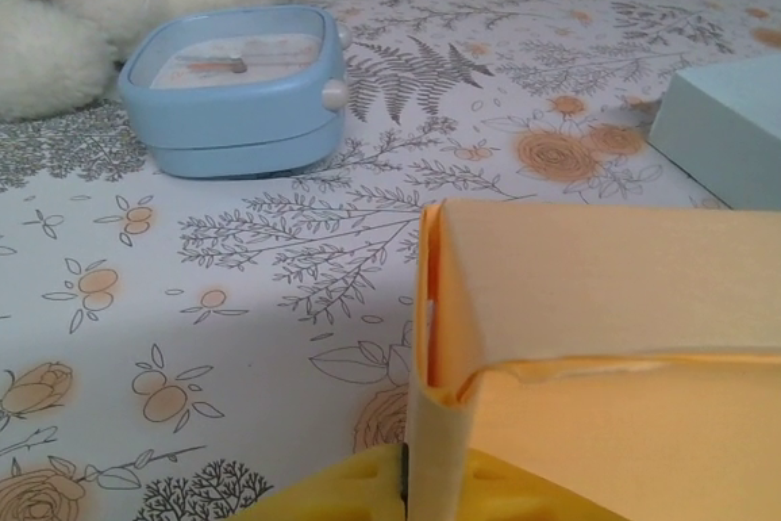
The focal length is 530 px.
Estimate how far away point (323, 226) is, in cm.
21.9
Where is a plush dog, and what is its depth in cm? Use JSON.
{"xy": [61, 19], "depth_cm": 23.2}
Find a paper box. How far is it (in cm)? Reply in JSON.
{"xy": [749, 125], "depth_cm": 23.0}
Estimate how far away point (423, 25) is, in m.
0.368
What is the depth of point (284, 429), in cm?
15.8
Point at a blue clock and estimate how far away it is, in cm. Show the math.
Pixel: (233, 94)
Endpoints: (122, 100), (346, 86)
Span in pixels = √((346 − 122)² + (100 − 86)²) = 224 px
True span ≈ 8.8 cm
Depth = focal length × true span ÷ span in pixels = 530 × 8.8 ÷ 224 = 20.8 cm
